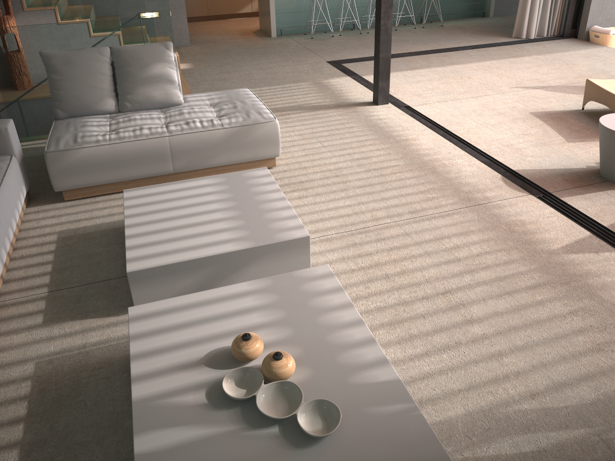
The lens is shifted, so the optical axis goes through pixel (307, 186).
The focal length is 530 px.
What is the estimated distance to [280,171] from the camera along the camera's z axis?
13.0 ft

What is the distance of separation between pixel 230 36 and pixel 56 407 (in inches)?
287

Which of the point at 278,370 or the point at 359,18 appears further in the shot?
the point at 359,18

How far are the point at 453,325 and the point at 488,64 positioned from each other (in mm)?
5001

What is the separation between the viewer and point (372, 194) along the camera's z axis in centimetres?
362

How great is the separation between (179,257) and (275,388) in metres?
0.97

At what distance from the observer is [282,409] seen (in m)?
1.75

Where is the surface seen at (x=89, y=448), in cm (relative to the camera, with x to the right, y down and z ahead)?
(-79, 95, 193)

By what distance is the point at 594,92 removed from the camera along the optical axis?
4846 mm

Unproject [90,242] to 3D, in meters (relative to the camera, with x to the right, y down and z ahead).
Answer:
(-1.30, 0.34, 3.17)

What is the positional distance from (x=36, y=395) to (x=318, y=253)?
59.6 inches

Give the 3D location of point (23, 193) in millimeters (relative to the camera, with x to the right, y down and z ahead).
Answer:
(-1822, 49, 3408)

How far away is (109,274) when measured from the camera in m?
2.88

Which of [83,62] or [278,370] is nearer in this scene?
[278,370]

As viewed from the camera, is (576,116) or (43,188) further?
(576,116)

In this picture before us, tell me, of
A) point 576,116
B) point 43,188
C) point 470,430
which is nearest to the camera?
point 470,430

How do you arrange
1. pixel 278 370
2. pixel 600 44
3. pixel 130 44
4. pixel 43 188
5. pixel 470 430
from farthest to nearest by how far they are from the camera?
pixel 600 44 → pixel 130 44 → pixel 43 188 → pixel 470 430 → pixel 278 370

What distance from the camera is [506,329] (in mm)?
2413

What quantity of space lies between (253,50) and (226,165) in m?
4.17

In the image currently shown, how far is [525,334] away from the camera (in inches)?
93.6

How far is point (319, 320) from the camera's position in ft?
7.00

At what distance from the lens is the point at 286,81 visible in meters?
6.15

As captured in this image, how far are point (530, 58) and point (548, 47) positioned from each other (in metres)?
0.77
